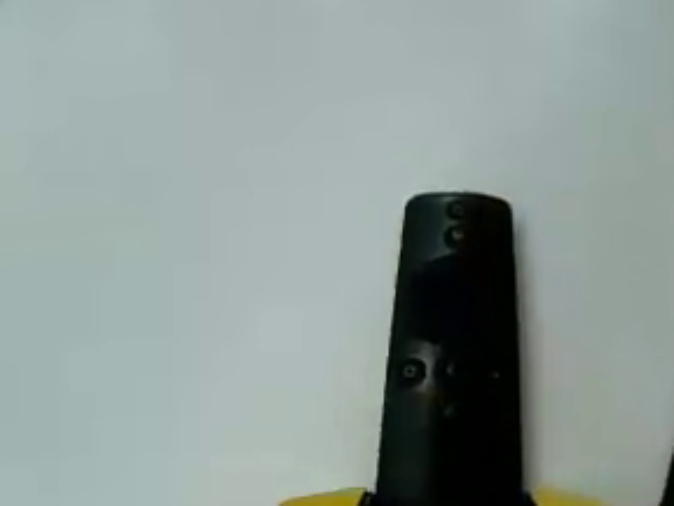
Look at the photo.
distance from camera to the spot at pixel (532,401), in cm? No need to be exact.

13 cm

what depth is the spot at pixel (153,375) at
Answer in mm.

164 mm

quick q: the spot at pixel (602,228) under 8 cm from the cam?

nope

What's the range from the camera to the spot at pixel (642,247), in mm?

153 mm

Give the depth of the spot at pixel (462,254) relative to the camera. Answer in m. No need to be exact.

0.13 m

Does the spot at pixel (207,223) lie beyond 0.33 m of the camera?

nope

